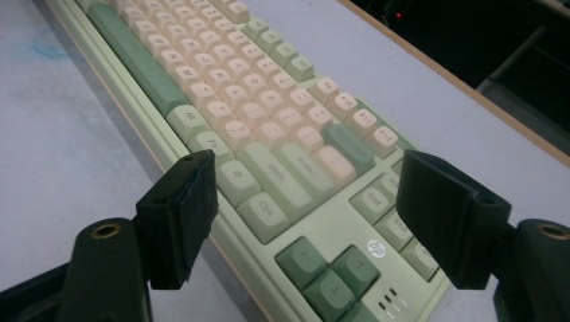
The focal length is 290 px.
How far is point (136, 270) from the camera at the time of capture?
0.05m

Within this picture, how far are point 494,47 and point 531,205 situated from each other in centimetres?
144.2

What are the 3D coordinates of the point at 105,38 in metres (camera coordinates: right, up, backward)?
(-0.123, 0.085, -0.199)

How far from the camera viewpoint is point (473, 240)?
0.07 meters

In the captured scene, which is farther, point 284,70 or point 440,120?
point 440,120

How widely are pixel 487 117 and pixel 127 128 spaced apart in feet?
1.29

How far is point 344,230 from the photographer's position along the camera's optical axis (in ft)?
0.51

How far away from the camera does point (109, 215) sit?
14.5 cm

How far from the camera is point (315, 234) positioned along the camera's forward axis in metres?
0.15

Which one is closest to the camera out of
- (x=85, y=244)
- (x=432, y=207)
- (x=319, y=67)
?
(x=85, y=244)

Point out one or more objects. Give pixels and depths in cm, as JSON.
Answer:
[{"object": "keyboard", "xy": [269, 101], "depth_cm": 19.4}]

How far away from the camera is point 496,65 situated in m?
1.36

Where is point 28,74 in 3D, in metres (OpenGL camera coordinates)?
(-0.163, 0.055, -0.186)

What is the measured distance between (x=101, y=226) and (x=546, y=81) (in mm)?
1702

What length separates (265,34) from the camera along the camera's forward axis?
23.8 cm

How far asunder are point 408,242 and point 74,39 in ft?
0.86

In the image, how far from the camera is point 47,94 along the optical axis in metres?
0.18

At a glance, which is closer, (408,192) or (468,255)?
(468,255)
